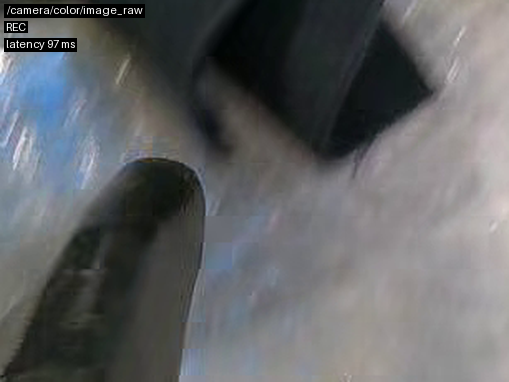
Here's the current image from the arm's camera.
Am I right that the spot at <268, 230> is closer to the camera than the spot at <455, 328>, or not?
Yes.
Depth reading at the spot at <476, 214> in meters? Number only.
0.148
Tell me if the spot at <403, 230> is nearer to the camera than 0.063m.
No.
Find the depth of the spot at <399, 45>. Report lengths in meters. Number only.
0.112
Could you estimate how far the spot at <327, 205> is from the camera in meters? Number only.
0.135
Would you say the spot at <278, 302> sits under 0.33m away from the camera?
Yes.
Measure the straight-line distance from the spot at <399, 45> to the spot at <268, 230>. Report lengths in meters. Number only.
0.042
